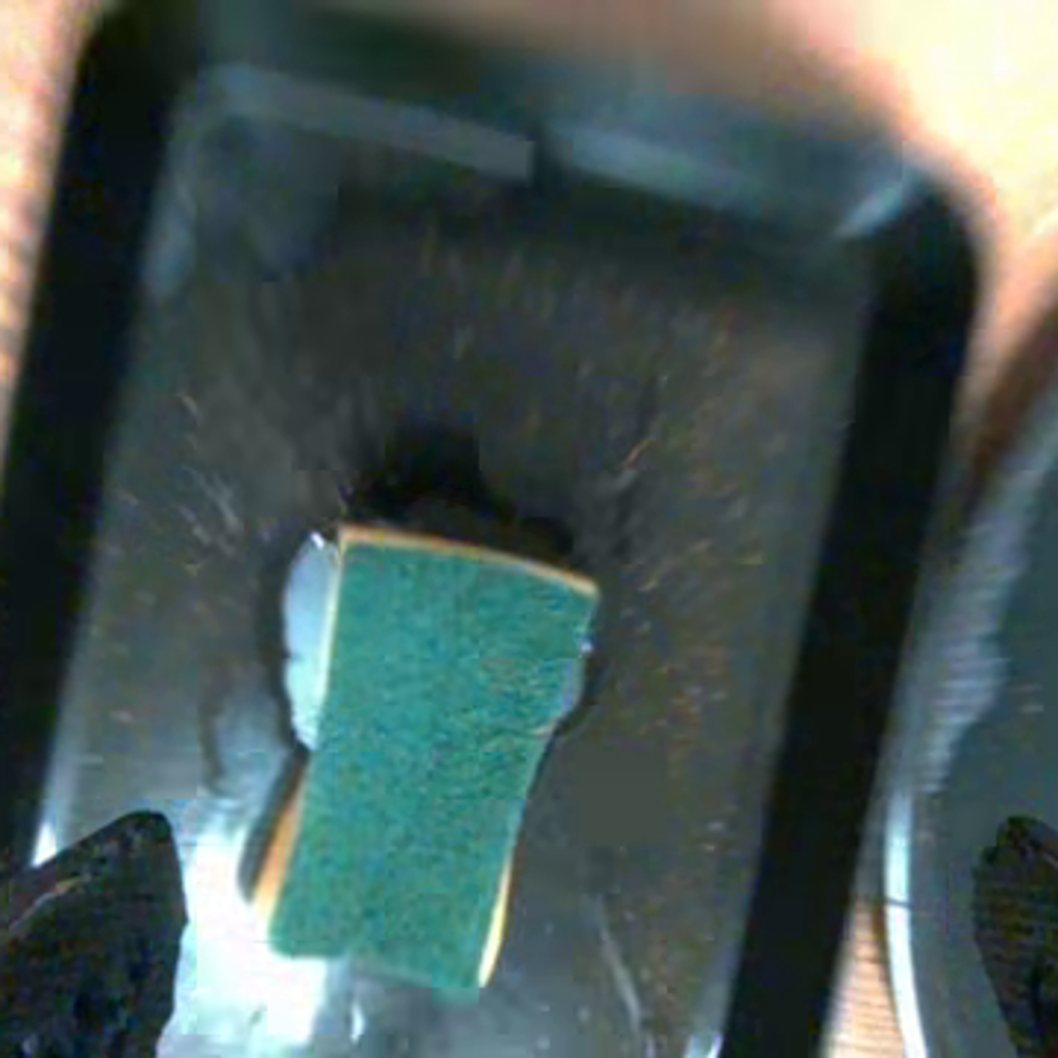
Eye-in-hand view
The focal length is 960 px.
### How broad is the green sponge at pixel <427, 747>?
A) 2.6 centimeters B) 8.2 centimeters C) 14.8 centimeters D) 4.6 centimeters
D)

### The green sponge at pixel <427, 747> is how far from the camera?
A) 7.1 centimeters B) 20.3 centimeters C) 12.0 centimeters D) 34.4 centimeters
B)

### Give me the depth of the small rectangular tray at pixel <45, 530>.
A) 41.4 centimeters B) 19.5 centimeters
B)

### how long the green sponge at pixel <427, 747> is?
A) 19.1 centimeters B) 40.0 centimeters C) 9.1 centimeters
C)

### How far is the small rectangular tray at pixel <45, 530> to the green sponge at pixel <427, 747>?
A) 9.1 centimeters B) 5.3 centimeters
A)

